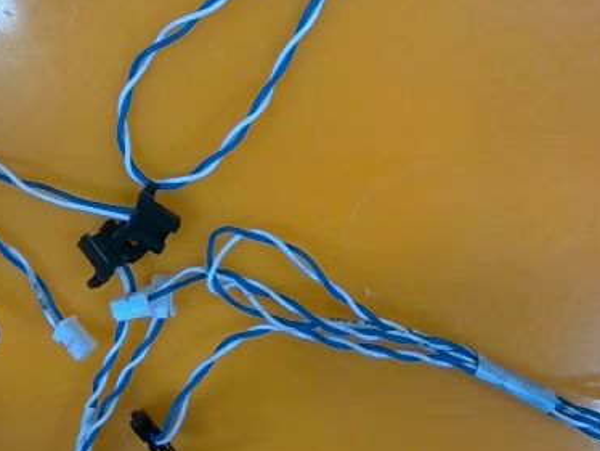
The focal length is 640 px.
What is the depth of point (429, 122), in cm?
12.6
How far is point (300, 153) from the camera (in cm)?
12.8
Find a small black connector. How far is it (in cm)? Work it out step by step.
Location: (127, 238)
Endpoints: (92, 267), (167, 209)
Span in the image = √((167 - 92)² + (267 - 209)²) = 95 px
Actual span ≈ 1.9 cm
Distance = focal length × actual span / span in the image = 640 × 1.9 / 95 = 12.8 cm
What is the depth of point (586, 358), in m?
0.140
